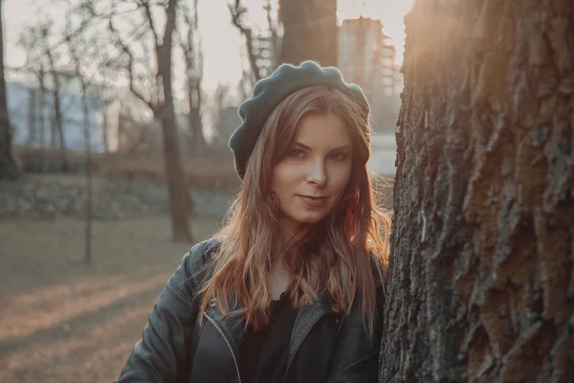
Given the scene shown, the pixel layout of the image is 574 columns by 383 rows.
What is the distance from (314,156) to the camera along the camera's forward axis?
7.48ft

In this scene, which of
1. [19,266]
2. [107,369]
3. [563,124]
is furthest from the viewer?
[19,266]

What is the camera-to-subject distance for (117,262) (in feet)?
43.9

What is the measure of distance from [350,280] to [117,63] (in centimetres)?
1101

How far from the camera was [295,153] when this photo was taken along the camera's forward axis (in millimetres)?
2332

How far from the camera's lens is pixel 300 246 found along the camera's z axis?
7.99ft

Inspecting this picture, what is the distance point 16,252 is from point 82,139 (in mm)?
31022

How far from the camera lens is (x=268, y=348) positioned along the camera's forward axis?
88.4 inches

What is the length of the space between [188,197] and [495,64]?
712 inches

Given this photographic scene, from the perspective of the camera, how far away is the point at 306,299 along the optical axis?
2.27m

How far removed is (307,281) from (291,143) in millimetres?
490

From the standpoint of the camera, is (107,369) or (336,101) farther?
(107,369)

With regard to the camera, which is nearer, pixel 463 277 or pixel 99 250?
pixel 463 277

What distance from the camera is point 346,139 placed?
7.61 feet

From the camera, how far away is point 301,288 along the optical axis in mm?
2326

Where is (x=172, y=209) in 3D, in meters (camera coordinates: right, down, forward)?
(-2.72, 0.42, 15.77)

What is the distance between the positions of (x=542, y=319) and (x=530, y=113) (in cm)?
43

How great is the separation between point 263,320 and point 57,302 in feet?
26.9

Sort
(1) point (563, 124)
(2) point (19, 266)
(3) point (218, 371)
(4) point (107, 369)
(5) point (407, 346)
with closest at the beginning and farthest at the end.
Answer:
(1) point (563, 124)
(5) point (407, 346)
(3) point (218, 371)
(4) point (107, 369)
(2) point (19, 266)

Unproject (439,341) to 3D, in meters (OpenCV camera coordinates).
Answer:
(0.37, 0.37, 1.62)

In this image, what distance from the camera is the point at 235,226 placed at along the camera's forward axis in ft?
8.48

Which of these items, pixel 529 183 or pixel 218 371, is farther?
pixel 218 371

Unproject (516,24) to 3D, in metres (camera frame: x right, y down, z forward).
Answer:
(0.47, -0.35, 1.37)
